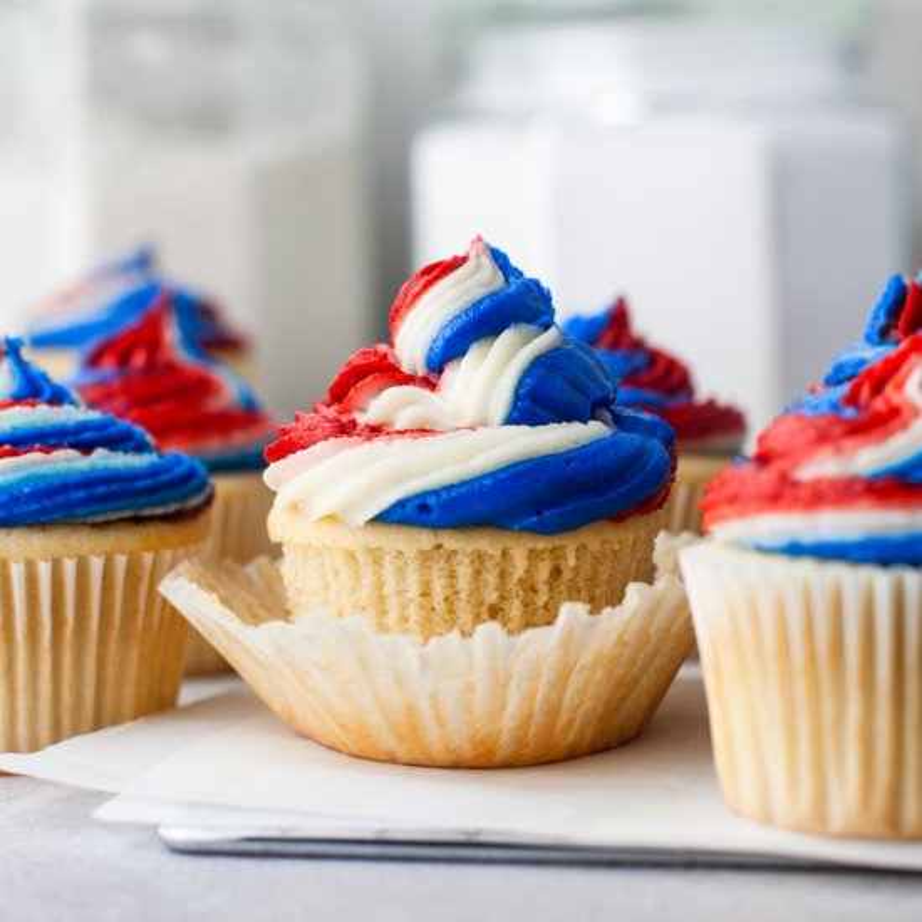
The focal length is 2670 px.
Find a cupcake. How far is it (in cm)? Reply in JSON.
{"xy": [460, 540], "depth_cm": 44.3}
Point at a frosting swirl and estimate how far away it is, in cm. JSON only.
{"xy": [473, 419], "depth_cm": 44.9}
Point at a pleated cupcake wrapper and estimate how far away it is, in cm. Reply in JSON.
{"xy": [443, 671], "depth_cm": 43.5}
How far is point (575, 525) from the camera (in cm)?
44.5
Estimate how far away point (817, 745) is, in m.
0.40
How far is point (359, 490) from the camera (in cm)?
44.2
